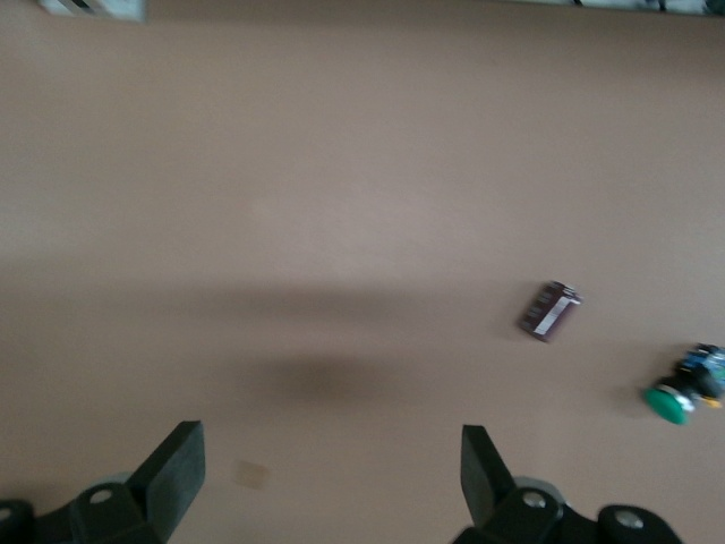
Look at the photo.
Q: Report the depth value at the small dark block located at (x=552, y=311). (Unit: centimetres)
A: around 39.0 centimetres
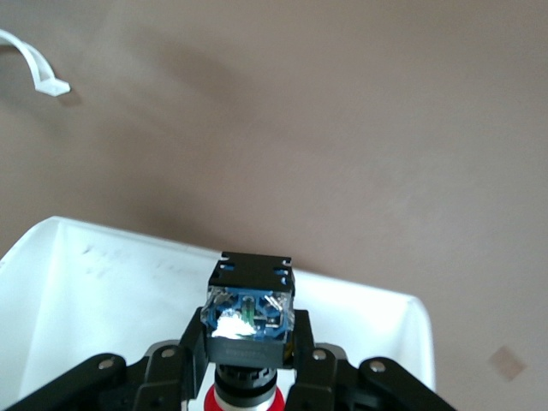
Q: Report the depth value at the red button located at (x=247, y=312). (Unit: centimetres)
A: around 13.6 centimetres
